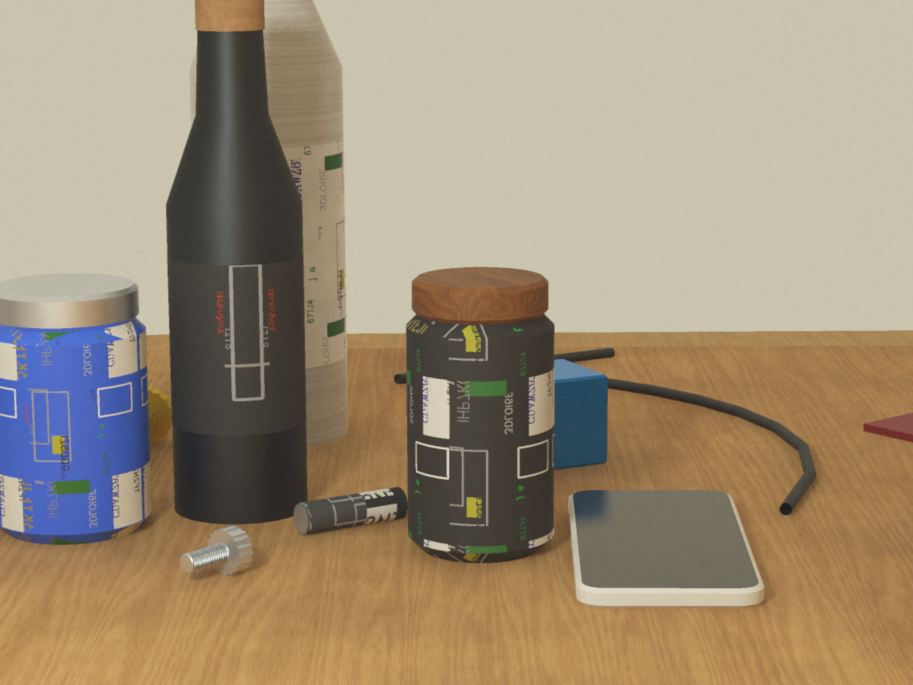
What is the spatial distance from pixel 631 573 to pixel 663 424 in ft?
0.968

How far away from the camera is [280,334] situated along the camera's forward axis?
1028 millimetres

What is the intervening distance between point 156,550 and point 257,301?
0.378 ft

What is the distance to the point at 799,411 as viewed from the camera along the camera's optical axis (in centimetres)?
124.8

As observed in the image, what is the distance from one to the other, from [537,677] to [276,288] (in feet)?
0.845

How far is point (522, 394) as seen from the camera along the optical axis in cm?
96.1

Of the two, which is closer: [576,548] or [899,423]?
[576,548]

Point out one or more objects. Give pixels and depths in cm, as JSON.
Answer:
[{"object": "phone", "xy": [661, 550], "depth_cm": 96.3}, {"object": "bolt", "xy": [221, 552], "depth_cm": 95.4}]

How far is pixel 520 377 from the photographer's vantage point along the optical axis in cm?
95.9

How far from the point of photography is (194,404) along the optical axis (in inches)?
40.59

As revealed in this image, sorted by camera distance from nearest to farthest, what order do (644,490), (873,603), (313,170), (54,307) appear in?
(873,603) → (54,307) → (644,490) → (313,170)

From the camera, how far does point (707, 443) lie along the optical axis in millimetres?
1179

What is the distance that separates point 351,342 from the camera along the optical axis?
5571mm

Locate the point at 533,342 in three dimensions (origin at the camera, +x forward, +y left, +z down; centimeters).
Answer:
(96.1, -3.1, 0.0)

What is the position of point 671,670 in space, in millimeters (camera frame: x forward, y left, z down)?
(843, -77, 117)

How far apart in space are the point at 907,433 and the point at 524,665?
0.394m

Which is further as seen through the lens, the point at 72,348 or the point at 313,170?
the point at 313,170

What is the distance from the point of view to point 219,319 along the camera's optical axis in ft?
3.342
